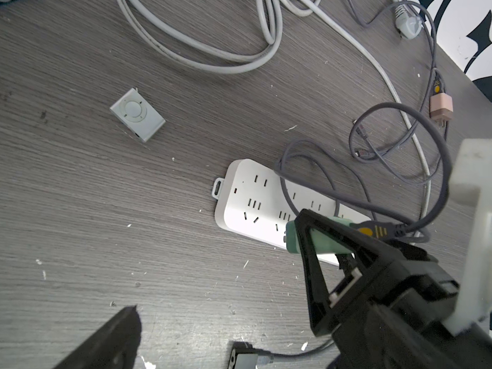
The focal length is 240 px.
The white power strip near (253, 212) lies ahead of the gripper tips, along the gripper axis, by 15.0 centimetres.
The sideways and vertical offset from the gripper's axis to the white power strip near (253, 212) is 0.5 centimetres right and 4.7 centimetres down.
